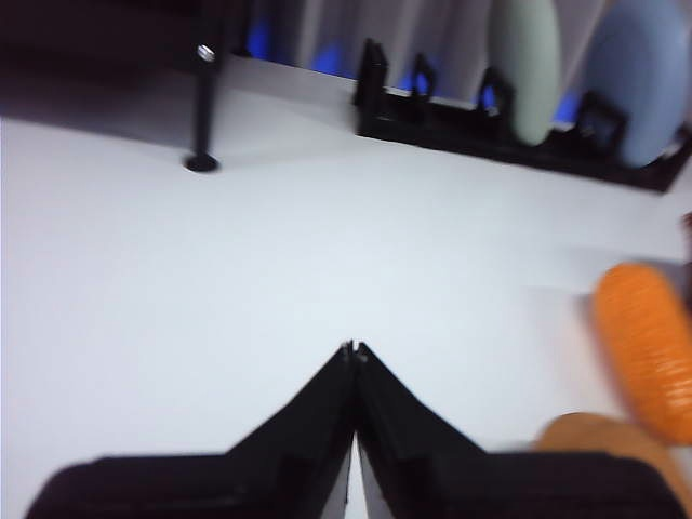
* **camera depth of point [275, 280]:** 30 centimeters
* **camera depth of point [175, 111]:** 47 centimeters
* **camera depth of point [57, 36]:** 31 centimeters
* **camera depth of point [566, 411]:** 27 centimeters
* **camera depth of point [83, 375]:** 22 centimeters
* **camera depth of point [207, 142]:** 38 centimeters
